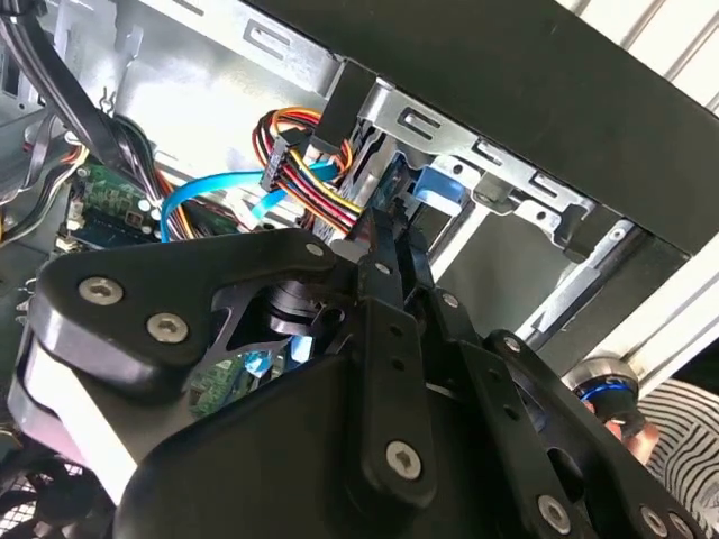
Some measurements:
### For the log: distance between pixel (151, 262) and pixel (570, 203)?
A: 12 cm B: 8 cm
A

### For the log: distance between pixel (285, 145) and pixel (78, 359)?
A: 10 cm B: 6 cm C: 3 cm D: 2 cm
A

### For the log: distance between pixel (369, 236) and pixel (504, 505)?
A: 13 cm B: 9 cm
B

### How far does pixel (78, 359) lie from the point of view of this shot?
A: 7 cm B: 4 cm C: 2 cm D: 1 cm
A

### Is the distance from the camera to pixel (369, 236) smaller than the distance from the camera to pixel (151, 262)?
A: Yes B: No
B

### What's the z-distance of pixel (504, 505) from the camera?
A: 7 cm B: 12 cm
A

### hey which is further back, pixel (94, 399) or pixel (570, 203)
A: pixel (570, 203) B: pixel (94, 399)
A

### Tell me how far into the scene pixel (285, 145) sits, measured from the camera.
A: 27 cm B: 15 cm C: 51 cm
B

